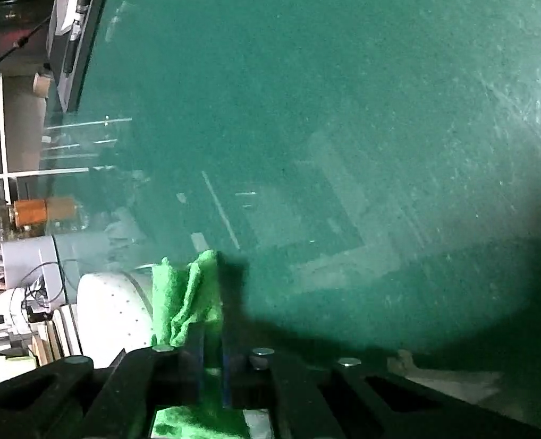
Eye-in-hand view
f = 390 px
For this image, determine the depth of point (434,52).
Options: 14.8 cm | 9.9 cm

9.9 cm

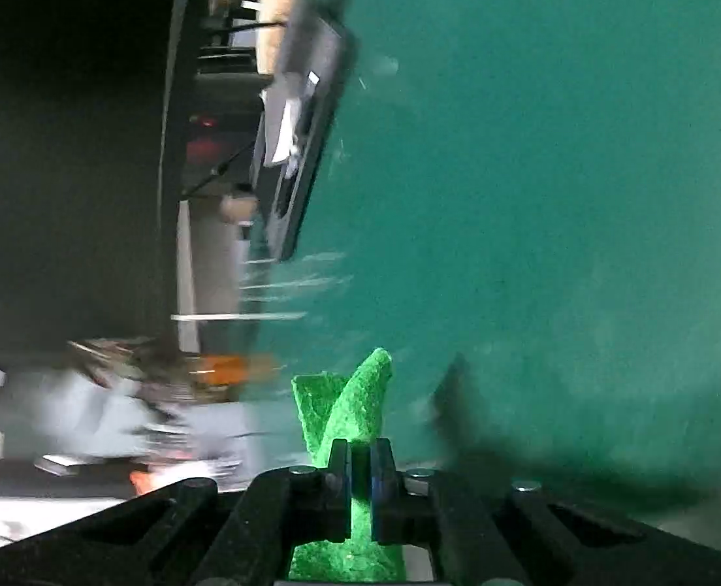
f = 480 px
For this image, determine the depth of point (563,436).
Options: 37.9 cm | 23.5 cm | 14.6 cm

14.6 cm

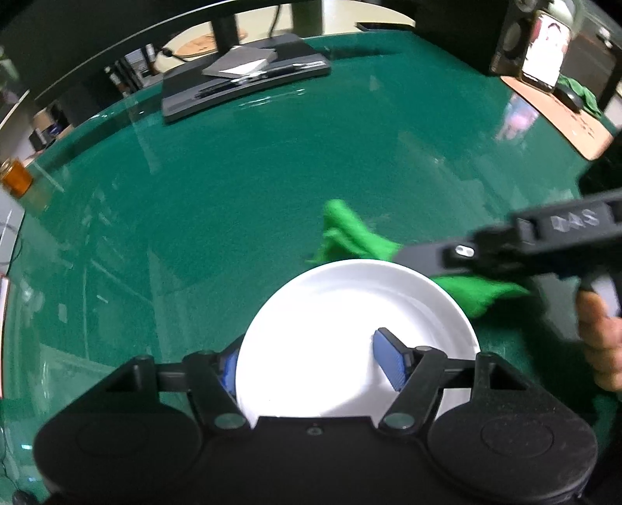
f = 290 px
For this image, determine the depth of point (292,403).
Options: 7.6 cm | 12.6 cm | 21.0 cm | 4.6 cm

12.6 cm

